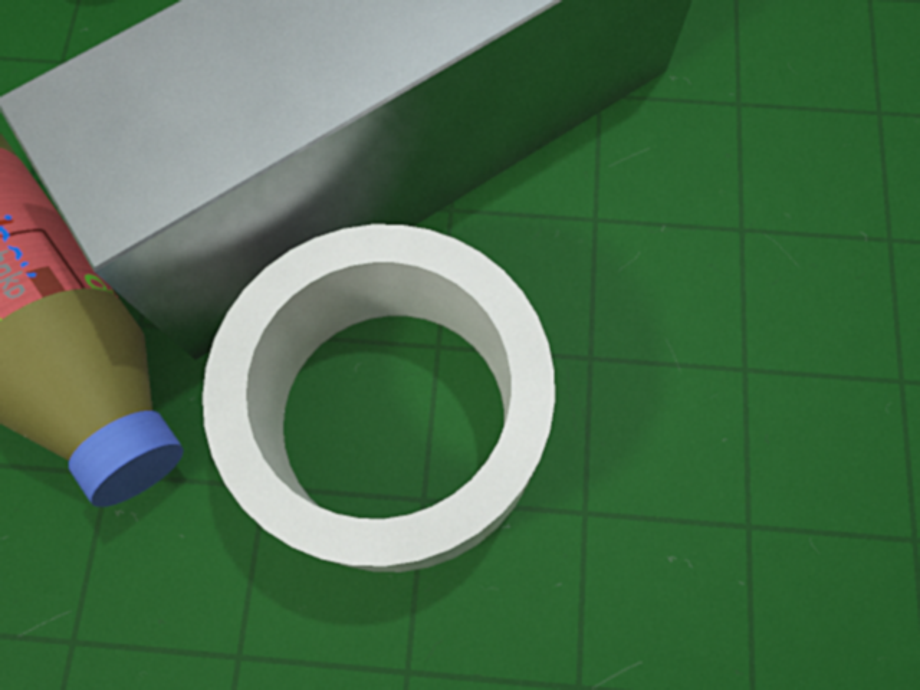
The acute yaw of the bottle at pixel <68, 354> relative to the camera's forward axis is 36 degrees.
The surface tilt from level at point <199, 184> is 0 degrees.
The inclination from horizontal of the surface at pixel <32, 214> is 55 degrees.
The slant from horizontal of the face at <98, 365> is 42 degrees.
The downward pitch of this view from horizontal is 72 degrees.
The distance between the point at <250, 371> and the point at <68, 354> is 54 millimeters.
